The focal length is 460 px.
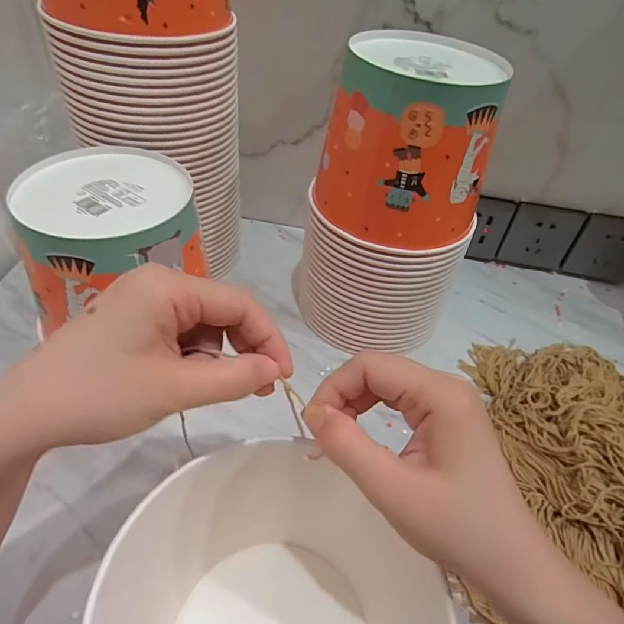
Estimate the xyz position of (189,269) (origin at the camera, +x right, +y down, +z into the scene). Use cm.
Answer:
(-9.9, -3.4, 37.3)

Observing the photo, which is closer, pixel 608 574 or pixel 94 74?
pixel 608 574

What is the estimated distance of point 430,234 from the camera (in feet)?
1.30

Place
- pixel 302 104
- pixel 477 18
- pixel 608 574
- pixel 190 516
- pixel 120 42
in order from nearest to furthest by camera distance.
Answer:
pixel 190 516
pixel 608 574
pixel 120 42
pixel 477 18
pixel 302 104

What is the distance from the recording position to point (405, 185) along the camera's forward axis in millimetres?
364

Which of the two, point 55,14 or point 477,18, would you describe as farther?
point 477,18

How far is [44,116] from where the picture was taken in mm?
506

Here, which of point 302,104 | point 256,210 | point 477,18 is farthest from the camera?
point 256,210

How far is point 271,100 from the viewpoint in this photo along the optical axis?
1.760 feet

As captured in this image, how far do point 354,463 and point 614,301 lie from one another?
0.55 m

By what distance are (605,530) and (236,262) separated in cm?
44.9

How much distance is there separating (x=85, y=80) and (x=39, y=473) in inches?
12.95

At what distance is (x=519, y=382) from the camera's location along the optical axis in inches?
17.95

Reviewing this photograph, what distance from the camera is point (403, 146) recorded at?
1.137 ft

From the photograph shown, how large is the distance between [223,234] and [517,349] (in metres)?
0.36

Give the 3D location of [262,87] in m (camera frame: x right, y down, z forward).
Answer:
(-0.057, -0.257, 0.530)

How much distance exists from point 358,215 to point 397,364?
0.20 m

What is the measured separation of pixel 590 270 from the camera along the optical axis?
620 millimetres

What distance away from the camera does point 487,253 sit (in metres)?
0.62

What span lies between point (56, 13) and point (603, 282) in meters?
0.68

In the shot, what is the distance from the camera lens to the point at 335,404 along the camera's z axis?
23.5cm

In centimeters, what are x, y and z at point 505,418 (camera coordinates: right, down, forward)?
(17.4, 9.6, 41.5)

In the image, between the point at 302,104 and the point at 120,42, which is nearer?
the point at 120,42
